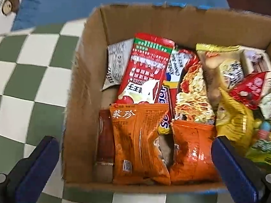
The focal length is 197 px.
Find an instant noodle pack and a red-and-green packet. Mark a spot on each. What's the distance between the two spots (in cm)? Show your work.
Instant noodle pack: pixel (192, 91), depth ~ 27.8 cm
Red-and-green packet: pixel (145, 68), depth ~ 27.7 cm
Difference across the image ~ 7.6 cm
Depth difference = 27.8 - 27.7 = 0.1 cm
Distance = sqrt(difference across the image**2 + depth difference**2) = sqrt(7.6**2 + 0.1**2) = 7.6 cm
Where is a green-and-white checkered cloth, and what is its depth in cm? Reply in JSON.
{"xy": [4, 94], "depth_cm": 31.3}
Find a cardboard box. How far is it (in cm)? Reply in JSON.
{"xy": [85, 88], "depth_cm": 24.9}
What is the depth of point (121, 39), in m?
0.33
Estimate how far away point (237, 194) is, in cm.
7.3
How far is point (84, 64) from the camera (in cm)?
25.0
